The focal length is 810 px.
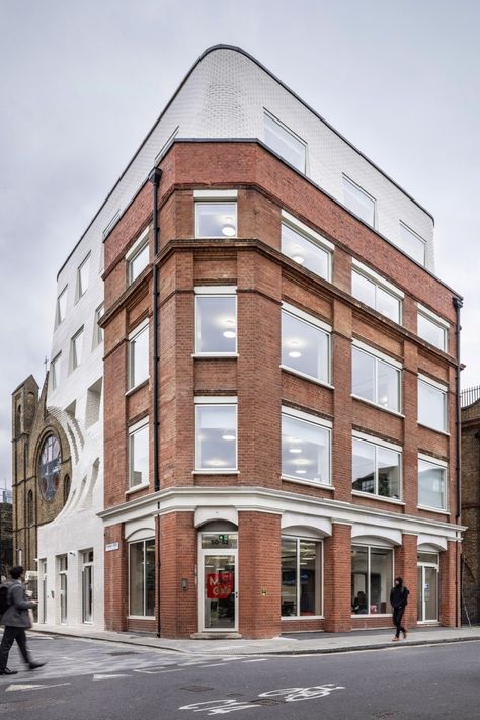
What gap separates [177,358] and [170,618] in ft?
21.2

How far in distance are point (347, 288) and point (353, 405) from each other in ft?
12.0

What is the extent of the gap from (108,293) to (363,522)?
11.3 meters

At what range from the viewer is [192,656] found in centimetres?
1566

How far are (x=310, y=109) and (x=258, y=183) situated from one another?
18.5ft

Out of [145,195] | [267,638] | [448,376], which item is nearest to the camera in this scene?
[267,638]

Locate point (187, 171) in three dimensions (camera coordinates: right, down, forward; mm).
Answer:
(-1411, -5097, 21969)

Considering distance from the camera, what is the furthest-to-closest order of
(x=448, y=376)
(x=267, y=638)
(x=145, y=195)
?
(x=448, y=376), (x=145, y=195), (x=267, y=638)

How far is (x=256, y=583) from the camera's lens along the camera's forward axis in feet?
64.8

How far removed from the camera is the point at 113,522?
2516 cm

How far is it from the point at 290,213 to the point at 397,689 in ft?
50.7

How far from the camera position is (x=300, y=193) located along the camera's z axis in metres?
23.5

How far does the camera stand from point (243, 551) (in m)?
19.9

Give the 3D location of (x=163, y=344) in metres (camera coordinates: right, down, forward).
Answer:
(-2.08, -0.41, 22.06)

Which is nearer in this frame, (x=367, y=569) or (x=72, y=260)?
(x=367, y=569)

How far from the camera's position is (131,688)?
10.3 metres

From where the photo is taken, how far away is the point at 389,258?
2780cm

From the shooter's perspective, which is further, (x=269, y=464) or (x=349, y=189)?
(x=349, y=189)

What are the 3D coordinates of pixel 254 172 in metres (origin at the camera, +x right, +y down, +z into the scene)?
(0.39, -5.03, 21.80)

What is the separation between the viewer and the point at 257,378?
20953 mm

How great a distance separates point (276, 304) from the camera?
72.3ft

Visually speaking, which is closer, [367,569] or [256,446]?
[256,446]

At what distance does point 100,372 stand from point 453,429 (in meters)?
13.4
